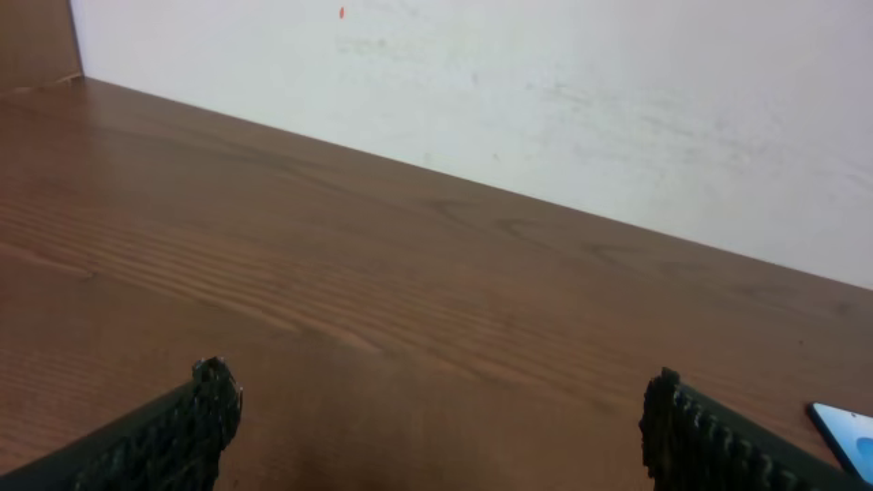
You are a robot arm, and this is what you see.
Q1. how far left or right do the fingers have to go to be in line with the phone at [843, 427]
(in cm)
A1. 33.0 cm to the right.

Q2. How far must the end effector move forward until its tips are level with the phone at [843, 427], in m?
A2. 0.187 m.

